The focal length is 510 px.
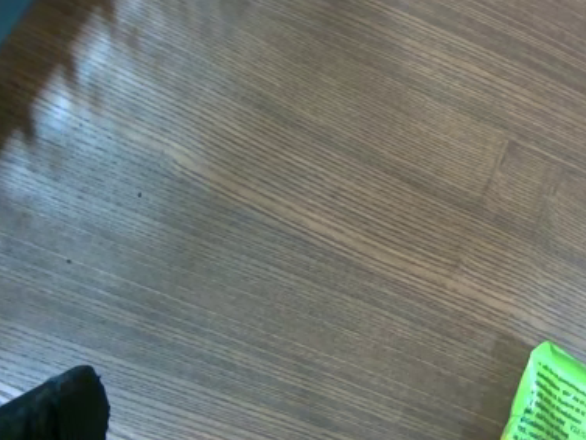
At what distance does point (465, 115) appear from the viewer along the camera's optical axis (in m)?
0.276

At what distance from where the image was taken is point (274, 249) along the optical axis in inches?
10.32

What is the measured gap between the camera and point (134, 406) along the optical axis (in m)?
0.251

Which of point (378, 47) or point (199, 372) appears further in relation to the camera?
point (378, 47)

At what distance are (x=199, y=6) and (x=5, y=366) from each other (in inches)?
7.85

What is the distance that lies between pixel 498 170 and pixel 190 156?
16.7 cm

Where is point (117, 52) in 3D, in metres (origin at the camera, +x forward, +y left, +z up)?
(0.270, 0.088, 0.086)

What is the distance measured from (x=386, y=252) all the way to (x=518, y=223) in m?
0.079

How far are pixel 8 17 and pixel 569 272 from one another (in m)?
0.317

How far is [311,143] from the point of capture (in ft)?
0.884

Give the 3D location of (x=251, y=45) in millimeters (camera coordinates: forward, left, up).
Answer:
(274, 21, 93)

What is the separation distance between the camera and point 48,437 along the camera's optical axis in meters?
0.087

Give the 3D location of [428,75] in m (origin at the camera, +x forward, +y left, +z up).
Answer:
(0.277, -0.077, 0.082)

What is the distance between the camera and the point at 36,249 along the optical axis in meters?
0.257

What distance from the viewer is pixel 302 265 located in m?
0.262

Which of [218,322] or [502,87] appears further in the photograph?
[502,87]

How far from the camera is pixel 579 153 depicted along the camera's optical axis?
27.6 cm

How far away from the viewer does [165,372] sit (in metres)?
0.253

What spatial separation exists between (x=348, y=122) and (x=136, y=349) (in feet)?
0.513

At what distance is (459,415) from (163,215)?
0.603 ft
